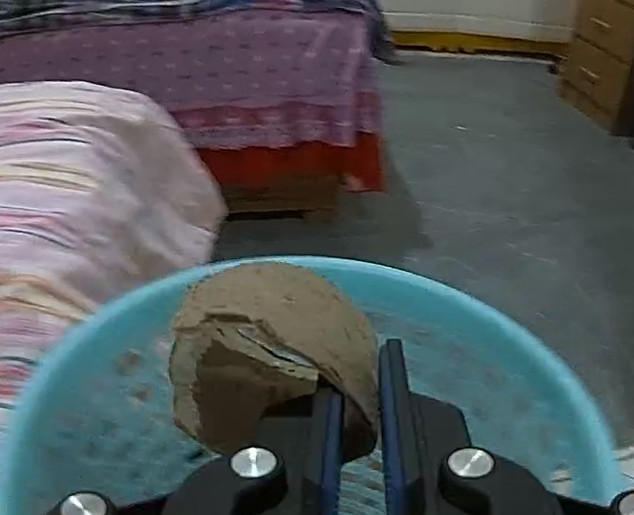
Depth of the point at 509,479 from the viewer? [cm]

approximately 7 cm

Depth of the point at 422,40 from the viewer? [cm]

approximately 235 cm

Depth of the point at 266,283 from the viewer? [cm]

approximately 12 cm

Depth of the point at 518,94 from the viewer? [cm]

approximately 200 cm

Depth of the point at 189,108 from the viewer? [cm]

approximately 96 cm

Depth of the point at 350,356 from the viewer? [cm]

approximately 11 cm

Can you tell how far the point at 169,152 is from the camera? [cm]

approximately 56 cm

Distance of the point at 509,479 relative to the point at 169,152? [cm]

approximately 54 cm

